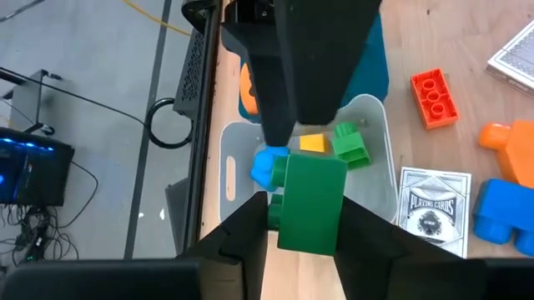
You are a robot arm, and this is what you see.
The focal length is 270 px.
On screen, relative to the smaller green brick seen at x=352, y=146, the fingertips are lower.
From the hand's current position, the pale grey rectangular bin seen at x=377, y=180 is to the right.
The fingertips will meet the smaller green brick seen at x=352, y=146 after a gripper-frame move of 7.7 centimetres to the right, 3.5 centimetres down and 17.4 centimetres forward.
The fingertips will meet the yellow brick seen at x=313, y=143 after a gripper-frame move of 4.4 centimetres to the right, 4.9 centimetres down and 22.6 centimetres forward.
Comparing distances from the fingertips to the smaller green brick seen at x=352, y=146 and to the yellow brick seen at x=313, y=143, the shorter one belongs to the smaller green brick.
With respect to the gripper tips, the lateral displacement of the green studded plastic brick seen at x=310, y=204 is 0.3 centimetres to the right.
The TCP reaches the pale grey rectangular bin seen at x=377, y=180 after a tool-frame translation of 12.0 centimetres to the right, 8.7 centimetres down and 19.9 centimetres forward.
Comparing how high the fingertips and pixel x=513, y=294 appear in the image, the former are higher.
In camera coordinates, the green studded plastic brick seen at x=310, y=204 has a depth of 8.5 centimetres.
